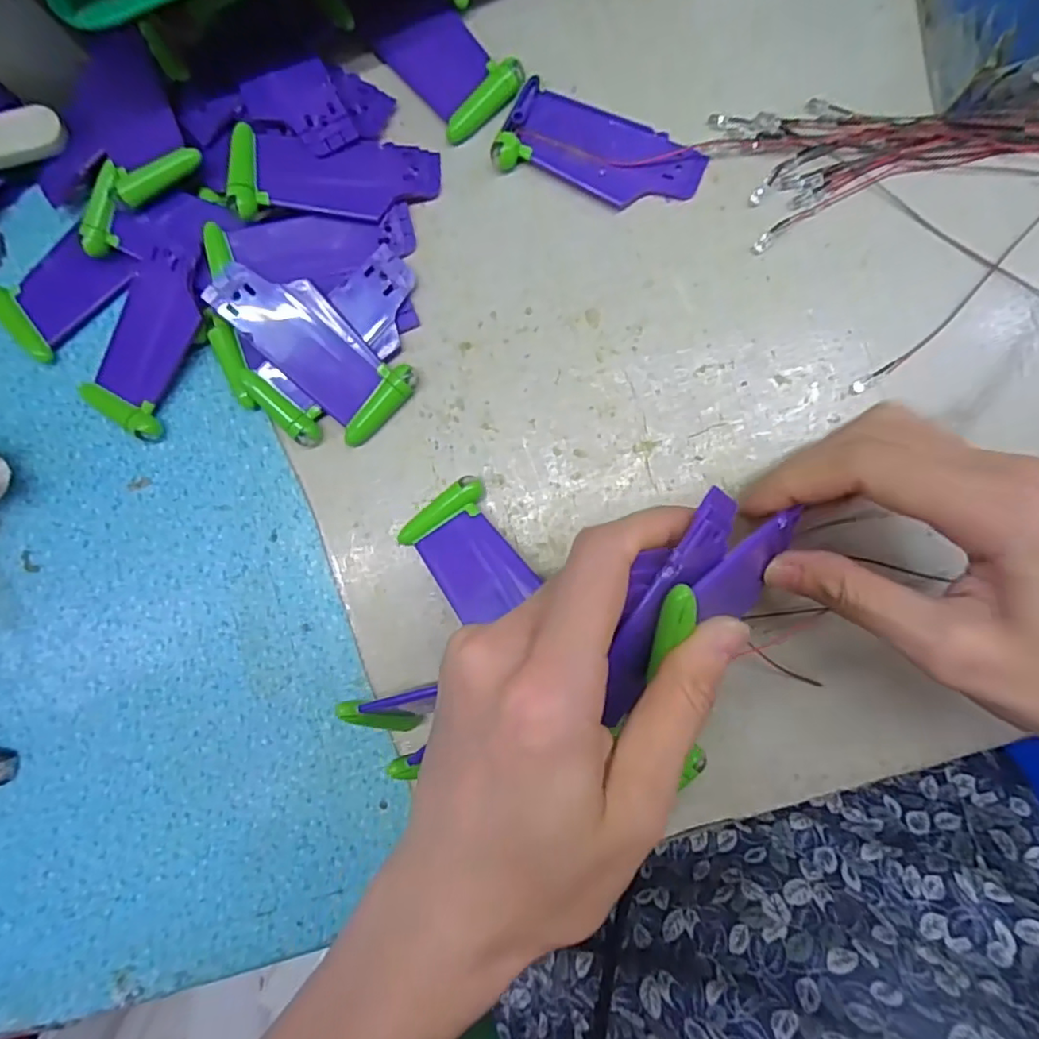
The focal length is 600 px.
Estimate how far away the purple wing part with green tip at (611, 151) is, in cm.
26.9
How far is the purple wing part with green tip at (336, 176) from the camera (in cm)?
26.8
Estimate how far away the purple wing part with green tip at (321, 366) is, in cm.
26.5
